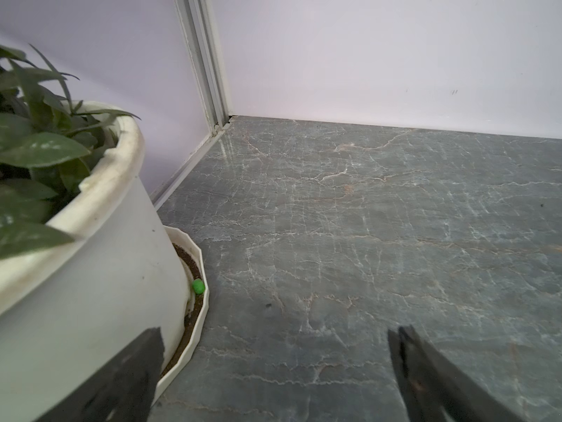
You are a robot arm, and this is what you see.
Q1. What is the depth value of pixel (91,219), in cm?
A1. It's 8.5cm away.

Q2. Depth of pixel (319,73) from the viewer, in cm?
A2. About 39.8cm from the camera.

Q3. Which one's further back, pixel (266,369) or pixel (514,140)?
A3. Pixel (514,140) is further.

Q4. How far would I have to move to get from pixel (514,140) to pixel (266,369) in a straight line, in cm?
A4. They're about 41.8cm apart.

